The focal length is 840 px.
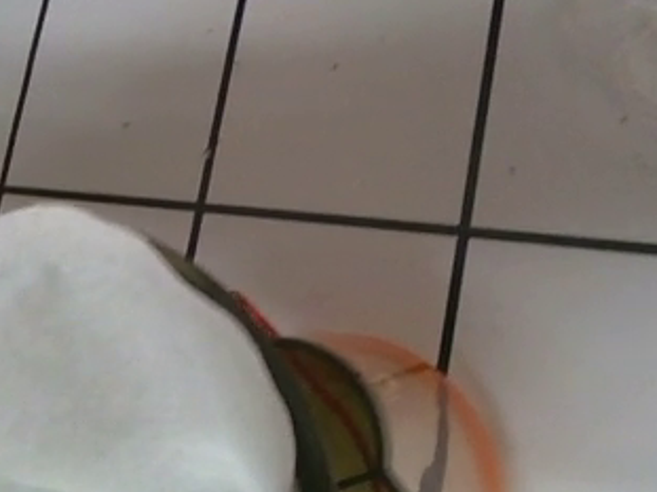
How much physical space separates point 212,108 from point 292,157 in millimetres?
41

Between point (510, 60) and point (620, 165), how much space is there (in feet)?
0.169

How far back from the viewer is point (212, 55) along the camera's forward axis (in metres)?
0.328

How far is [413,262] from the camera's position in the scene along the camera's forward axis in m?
0.283

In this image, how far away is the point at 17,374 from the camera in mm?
121

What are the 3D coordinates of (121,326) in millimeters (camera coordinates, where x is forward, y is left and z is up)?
(117, 30, -11)

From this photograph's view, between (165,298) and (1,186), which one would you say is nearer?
(165,298)

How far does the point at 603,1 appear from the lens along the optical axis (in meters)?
0.280

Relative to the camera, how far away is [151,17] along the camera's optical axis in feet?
1.125

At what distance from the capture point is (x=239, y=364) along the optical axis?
0.107 m

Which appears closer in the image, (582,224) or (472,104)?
(582,224)

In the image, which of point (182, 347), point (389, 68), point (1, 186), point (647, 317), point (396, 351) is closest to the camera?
point (182, 347)

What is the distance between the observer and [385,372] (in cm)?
27.5

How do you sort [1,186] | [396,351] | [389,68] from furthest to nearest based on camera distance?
1. [1,186]
2. [389,68]
3. [396,351]

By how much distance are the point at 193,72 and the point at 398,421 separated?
0.158 metres

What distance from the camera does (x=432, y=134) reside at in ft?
0.954

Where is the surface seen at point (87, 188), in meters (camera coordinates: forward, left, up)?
(0.334, 0.099, 0.023)

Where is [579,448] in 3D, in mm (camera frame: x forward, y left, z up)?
(253, -74, -60)

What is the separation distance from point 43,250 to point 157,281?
20mm

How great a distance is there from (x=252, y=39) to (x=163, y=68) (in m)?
0.040

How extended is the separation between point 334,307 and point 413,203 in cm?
4.4

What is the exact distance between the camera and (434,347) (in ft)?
0.898

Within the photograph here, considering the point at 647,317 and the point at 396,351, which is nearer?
the point at 647,317
